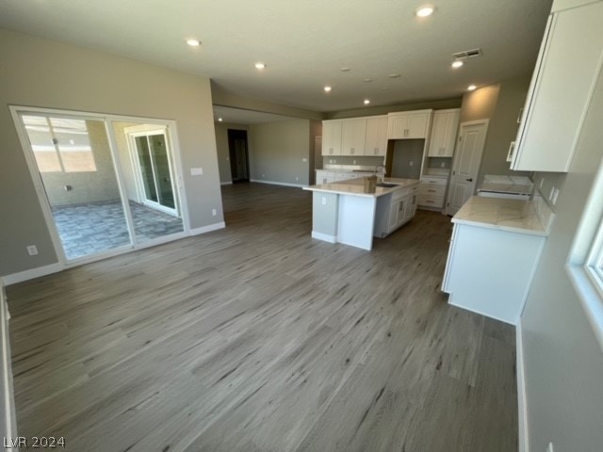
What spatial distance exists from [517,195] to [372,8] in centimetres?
321

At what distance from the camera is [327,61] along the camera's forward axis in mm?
3449

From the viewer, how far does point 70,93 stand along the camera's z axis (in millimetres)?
2936

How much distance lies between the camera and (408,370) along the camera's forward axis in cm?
175

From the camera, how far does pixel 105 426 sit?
4.57 feet

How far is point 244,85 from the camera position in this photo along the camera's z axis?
4.74 meters

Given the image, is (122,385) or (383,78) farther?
(383,78)

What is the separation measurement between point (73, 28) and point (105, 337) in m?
3.13

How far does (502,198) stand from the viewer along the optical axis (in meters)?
3.44

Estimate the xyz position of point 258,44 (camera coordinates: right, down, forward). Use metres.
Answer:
(-0.52, -2.18, 2.88)

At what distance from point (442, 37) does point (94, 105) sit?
14.2 ft

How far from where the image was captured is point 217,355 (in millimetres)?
1877

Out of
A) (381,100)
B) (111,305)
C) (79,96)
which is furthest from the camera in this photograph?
(381,100)

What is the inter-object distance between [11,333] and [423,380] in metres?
3.40

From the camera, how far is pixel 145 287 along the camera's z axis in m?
2.82

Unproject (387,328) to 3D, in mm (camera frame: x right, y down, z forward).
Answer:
(781, 926, 2170)

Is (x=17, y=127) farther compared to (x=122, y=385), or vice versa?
(x=17, y=127)

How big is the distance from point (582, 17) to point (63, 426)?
13.7ft

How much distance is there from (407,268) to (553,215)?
1630 mm

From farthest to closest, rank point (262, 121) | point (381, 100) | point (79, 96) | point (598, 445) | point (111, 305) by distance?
point (262, 121) → point (381, 100) → point (79, 96) → point (111, 305) → point (598, 445)

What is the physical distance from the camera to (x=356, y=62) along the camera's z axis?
3479 mm

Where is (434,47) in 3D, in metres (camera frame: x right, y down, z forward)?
(1.63, -2.19, 2.94)
